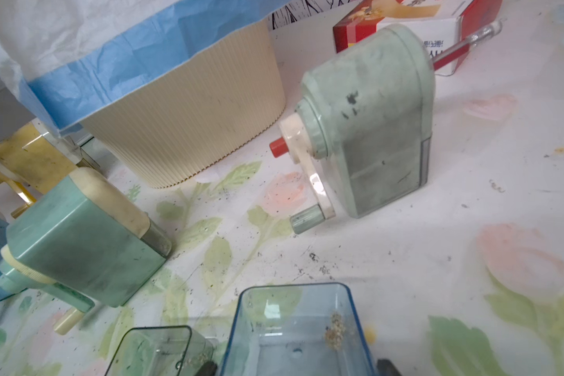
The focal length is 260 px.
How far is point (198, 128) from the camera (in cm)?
25.2
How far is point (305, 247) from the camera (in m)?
0.183
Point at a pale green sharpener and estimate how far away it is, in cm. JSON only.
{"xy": [359, 124], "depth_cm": 13.1}
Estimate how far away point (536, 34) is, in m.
0.239
